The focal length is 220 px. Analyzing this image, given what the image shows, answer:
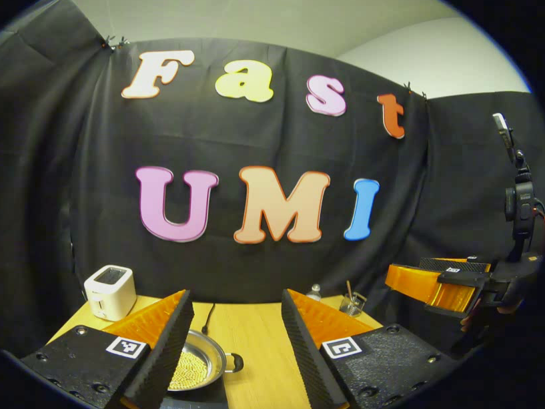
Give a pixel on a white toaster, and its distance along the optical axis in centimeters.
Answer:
[109,292], 42.9 centimeters

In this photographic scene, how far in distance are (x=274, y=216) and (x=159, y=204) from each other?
15.88 inches

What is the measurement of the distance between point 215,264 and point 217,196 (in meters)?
0.279

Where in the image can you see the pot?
(201,365)

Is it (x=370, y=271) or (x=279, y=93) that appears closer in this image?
(x=279, y=93)

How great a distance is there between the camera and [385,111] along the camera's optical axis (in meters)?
0.809

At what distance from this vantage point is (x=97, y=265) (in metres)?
0.591

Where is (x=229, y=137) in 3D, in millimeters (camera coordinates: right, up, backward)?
(-143, 262, -692)

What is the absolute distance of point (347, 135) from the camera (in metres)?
0.800

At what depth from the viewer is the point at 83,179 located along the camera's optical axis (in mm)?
556

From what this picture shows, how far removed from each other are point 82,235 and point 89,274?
0.623ft

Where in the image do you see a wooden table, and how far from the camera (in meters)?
[251,333], 0.587 meters

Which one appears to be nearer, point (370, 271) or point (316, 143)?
point (316, 143)

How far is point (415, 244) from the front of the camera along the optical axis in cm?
80.3

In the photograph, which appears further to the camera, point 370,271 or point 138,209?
point 370,271

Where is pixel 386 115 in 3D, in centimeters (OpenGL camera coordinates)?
(55.1, 45.1, -81.1)

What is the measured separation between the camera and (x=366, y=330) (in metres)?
0.080

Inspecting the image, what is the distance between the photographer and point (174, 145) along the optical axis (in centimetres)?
64.6

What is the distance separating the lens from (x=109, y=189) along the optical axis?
1.950 ft

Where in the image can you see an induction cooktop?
(201, 403)

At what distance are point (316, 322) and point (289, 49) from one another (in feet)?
3.462
